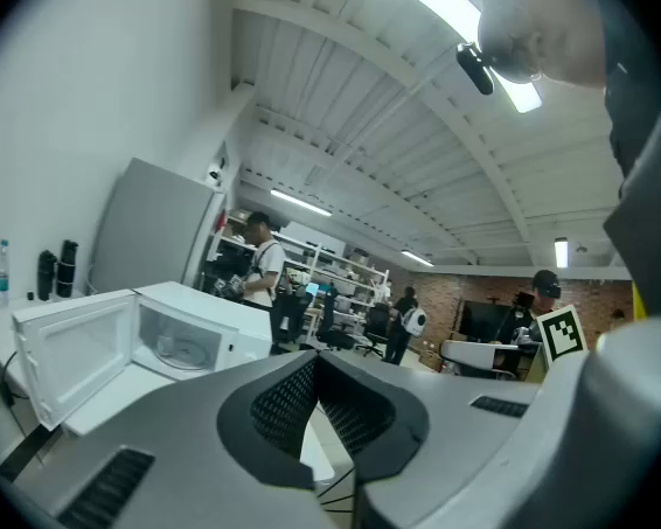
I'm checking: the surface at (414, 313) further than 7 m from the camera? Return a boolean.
False
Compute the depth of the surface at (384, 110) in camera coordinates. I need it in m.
Around 1.4 m.
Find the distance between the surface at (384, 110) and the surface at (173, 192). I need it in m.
Estimated: 1.9 m.
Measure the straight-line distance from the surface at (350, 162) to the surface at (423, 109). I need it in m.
About 1.3 m, straight-line.
